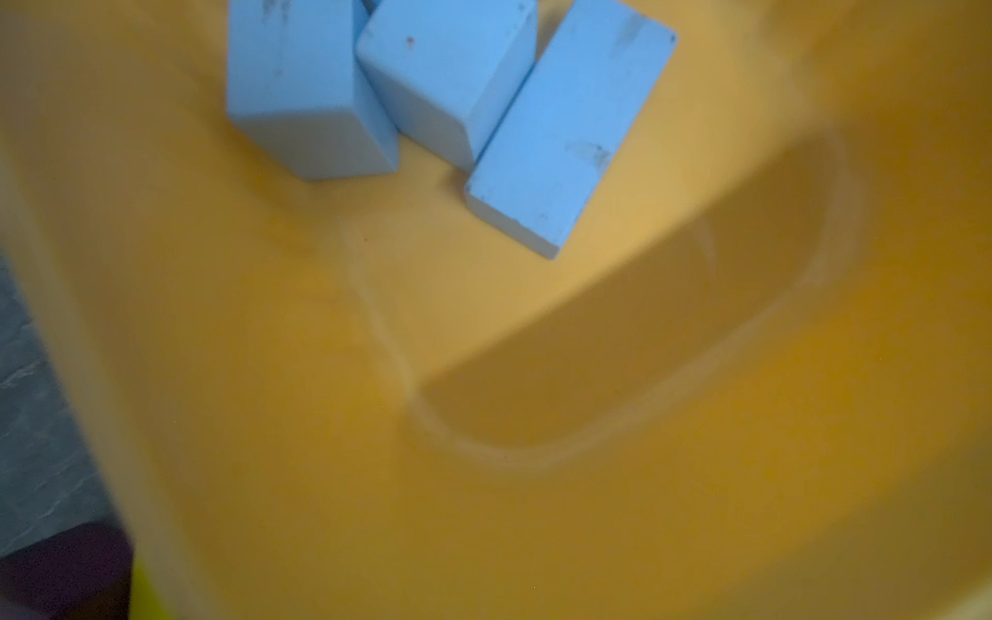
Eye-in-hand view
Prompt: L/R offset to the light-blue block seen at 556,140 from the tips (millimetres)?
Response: Approximately 16 mm right.

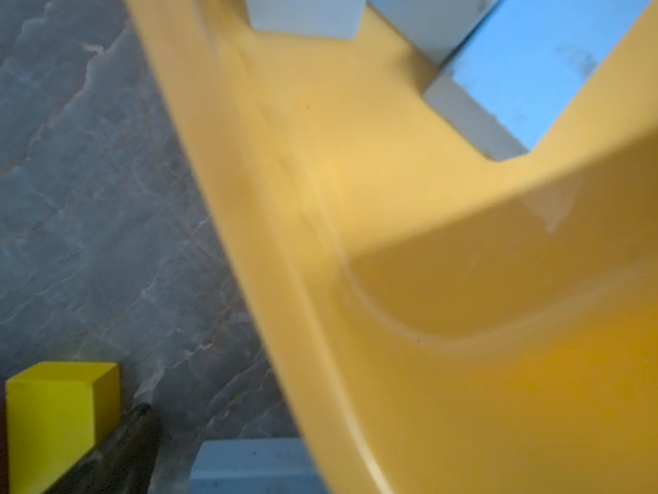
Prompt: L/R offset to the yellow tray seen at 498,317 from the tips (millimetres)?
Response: Approximately 62 mm right.

